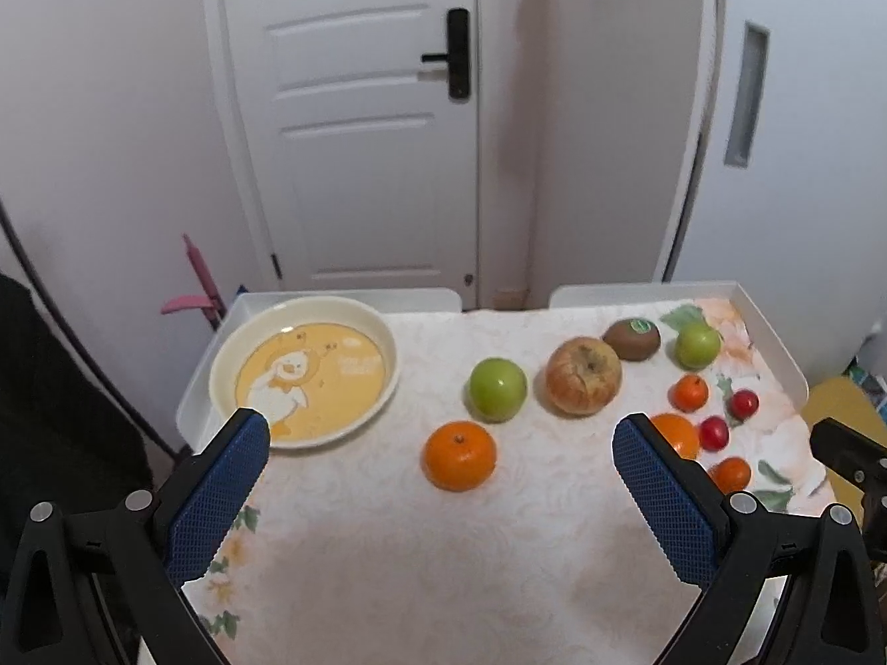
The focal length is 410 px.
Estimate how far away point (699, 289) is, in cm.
45.1
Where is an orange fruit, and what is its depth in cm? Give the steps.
Pixel: (458, 452)
Edge pixels: (423, 456), (496, 456)
Span in the image = 496 - 423 = 73 px
Physical span: about 5.6 cm
Distance from the camera = focal length * physical span / span in the image = 410 * 5.6 / 73 = 31.5 cm
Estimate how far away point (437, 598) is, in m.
0.234
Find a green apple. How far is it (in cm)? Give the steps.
Pixel: (496, 383)
Edge pixels: (497, 357), (497, 421)
Span in the image = 421 - 357 = 64 px
Physical span: about 5.6 cm
Distance from the camera = focal length * physical span / span in the image = 410 * 5.6 / 64 = 35.9 cm
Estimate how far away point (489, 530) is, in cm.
27.6
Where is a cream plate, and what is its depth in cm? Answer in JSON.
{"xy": [314, 362], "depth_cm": 41.4}
